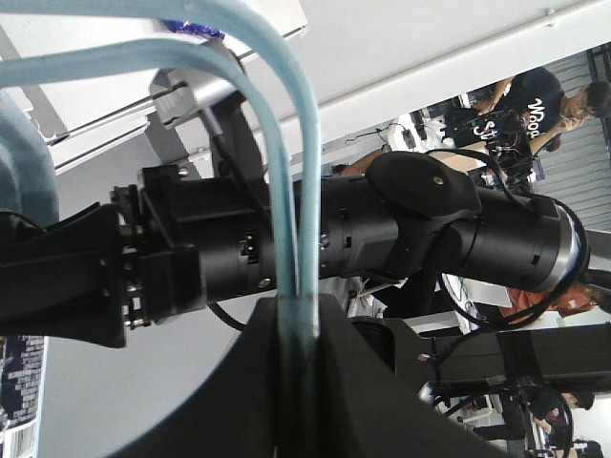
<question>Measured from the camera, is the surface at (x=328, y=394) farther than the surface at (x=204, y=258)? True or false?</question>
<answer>false</answer>
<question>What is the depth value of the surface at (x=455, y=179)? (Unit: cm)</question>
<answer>about 29.0 centimeters</answer>
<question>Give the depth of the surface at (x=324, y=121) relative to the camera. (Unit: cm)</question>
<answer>about 140.5 centimeters</answer>
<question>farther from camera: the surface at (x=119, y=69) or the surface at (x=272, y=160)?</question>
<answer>the surface at (x=119, y=69)</answer>
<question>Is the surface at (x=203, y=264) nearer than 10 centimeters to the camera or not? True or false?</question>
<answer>false</answer>
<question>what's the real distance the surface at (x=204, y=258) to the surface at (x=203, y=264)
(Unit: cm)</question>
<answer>about 0.3 centimeters</answer>
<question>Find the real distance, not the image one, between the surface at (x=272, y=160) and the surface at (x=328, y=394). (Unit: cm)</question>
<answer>about 5.5 centimeters</answer>
